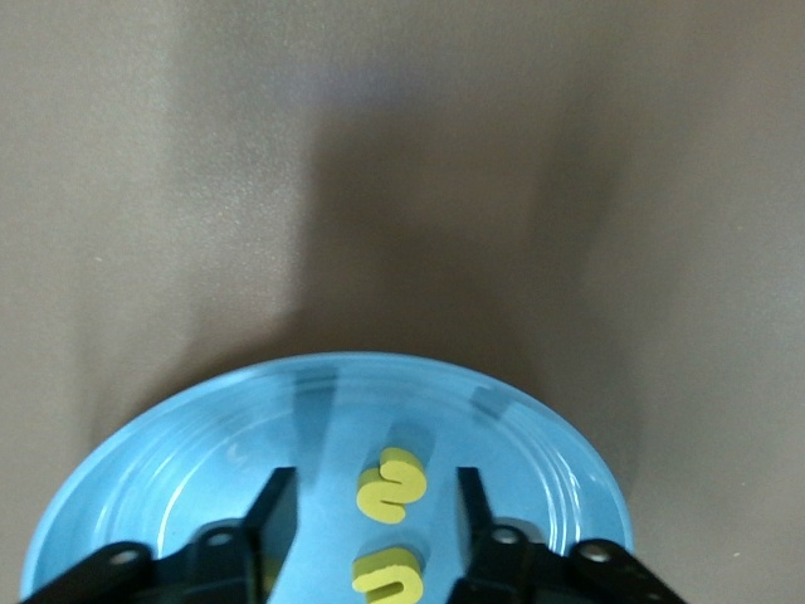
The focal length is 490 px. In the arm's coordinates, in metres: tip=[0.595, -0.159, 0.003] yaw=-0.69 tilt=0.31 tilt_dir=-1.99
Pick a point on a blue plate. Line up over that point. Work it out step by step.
Blue plate: at (189, 466)
Spot straight below the gripper: (375, 491)
Offset right in the image ~ -0.059 m
Offset up in the image ~ 0.016 m
Image right, in the arm's axes = (cos(yaw), sin(yaw)) = (cos(-0.69), sin(-0.69)) = (0.771, -0.637)
Image up, in the arm's axes = (-sin(yaw), cos(yaw)) = (0.637, 0.771)
Move = offset right * image right + offset up * image up = -0.059 * (0.771, -0.637) + 0.016 * (0.637, 0.771) = (-0.035, 0.050) m
New position = tip + move = (0.595, -0.159) + (-0.035, 0.050) = (0.560, -0.109) m
Distance to move = sqrt((-0.035)**2 + 0.050**2) = 0.061 m
Lined up before the move (within 0.02 m)? 0.061 >= 0.02, so no
